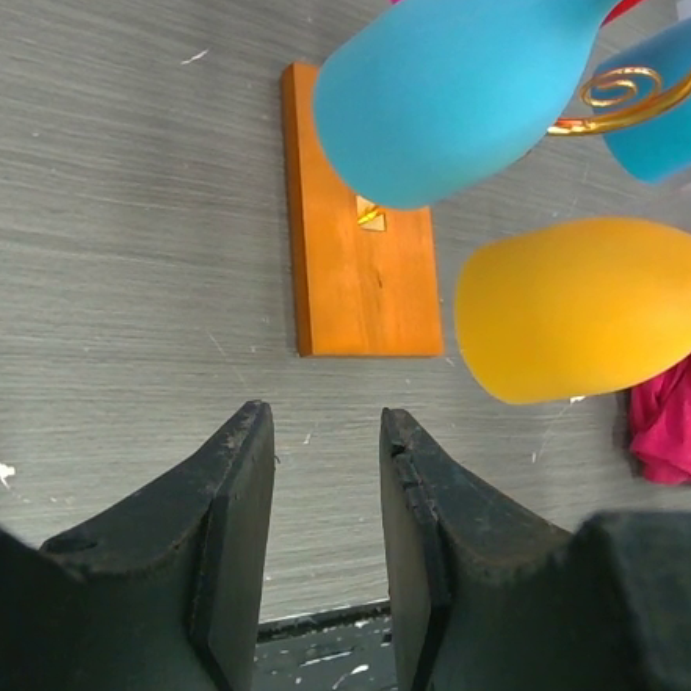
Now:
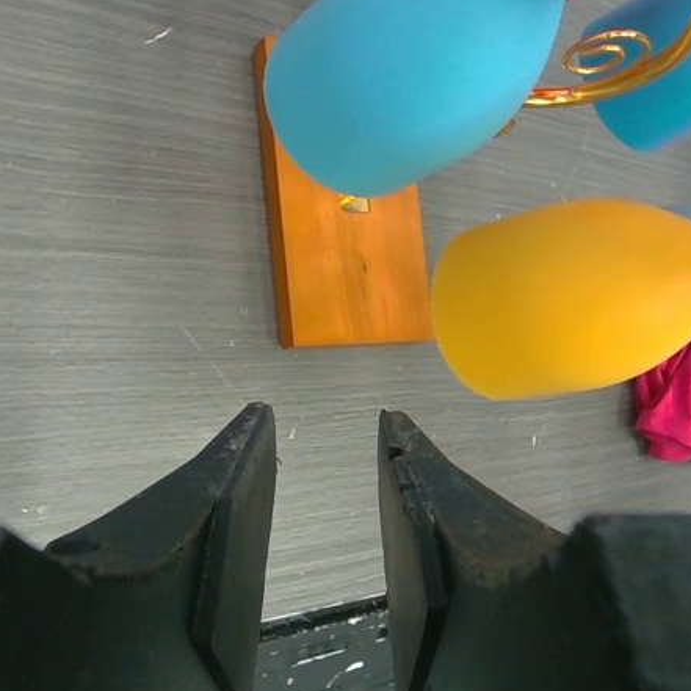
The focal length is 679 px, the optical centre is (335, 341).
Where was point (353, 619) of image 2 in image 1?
[359, 623]
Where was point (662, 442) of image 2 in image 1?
[655, 465]
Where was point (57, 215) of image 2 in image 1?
[95, 220]
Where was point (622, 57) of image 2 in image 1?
[635, 91]
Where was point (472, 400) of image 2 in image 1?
[476, 415]
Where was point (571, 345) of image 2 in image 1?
[587, 348]
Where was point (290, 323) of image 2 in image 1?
[309, 332]
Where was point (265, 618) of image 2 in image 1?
[272, 617]
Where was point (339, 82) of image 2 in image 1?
[387, 100]
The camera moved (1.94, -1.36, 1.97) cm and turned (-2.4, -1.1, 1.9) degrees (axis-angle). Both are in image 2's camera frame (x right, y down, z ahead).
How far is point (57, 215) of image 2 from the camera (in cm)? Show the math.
In image 1: (95, 220)
Lens distortion: small
Corrected for the turn = (95, 220) rotated by (2.4, 1.1, -1.9) degrees = (103, 199)
Disparity in x = 103 - 57 = 46 px
Pixels from centre = 103 - 335 = -232 px
Depth = (focal length * move right - pixels from centre * move ahead) / disparity = (679 * 1.94 - (-232) * 1.97) / 46 = (1317.26 - (-457.04)) / 46 = 1774.3 / 46 = 38.6 cm
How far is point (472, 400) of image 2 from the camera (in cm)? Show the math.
In image 1: (476, 415)
Lens distortion: small
Corrected for the turn = (476, 415) rotated by (2.4, 1.1, -1.9) degrees = (491, 382)
Disparity in x = 491 - 472 = 19 px
Pixels from centre = 491 - 335 = 156 px
Depth = (focal length * move right - pixels from centre * move ahead) / disparity = (679 * 1.94 - 156 * 1.97) / 19 = (1317.26 - 307.32) / 19 = 1009.94 / 19 = 53.2 cm
